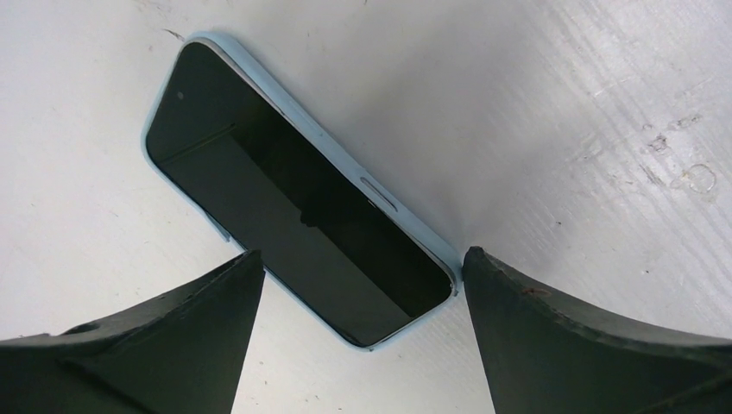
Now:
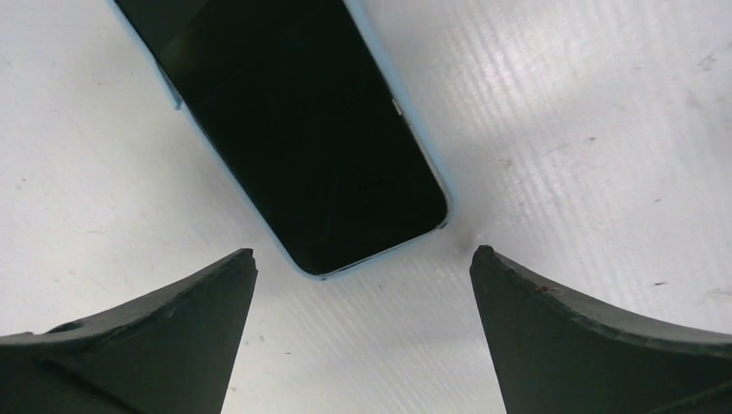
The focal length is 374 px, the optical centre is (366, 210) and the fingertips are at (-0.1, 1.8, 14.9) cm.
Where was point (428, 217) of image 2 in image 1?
[441, 289]
